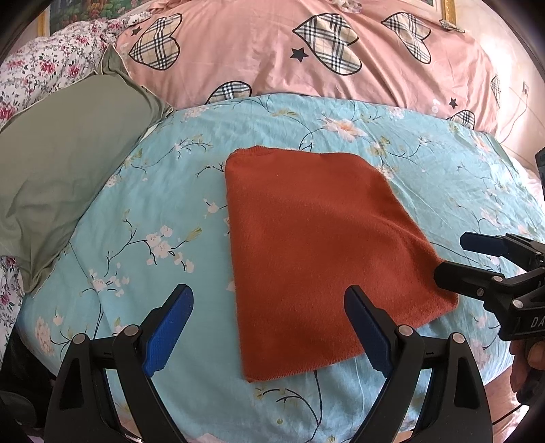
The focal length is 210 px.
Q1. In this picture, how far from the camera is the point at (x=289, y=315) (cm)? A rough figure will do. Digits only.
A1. 18

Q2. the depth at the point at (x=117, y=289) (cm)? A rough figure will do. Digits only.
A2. 22

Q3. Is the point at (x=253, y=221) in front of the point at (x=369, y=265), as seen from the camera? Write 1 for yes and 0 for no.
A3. 0

